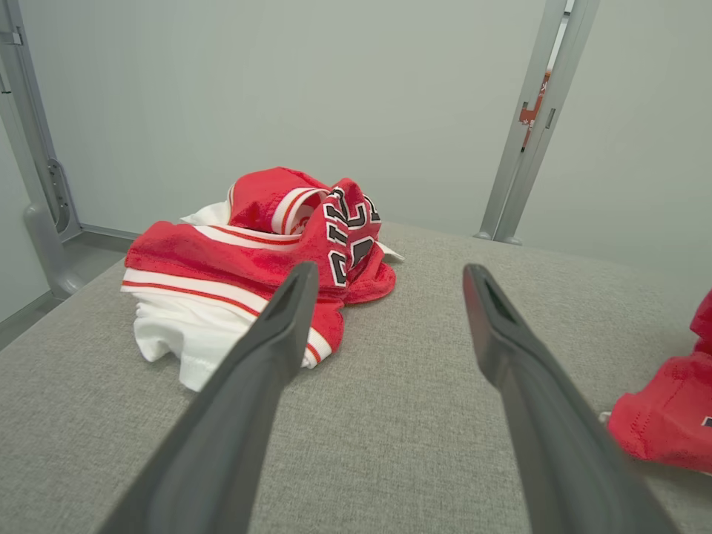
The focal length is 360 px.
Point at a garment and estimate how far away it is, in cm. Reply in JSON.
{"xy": [209, 265], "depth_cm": 25.7}
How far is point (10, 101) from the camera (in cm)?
53.6
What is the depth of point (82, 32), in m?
0.666
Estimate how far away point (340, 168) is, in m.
0.738
